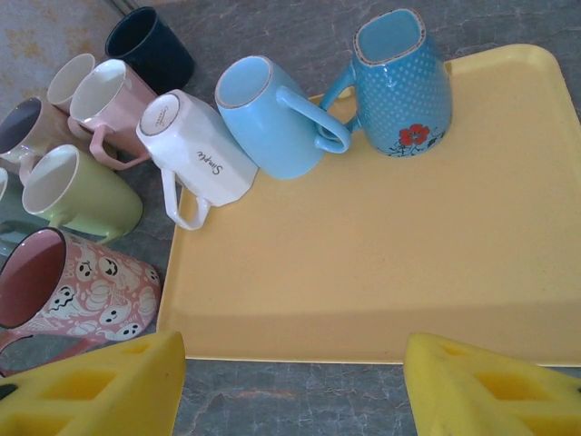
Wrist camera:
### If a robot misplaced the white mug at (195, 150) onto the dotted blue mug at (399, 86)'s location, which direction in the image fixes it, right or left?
left

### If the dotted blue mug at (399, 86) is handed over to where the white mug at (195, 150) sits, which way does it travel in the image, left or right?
left

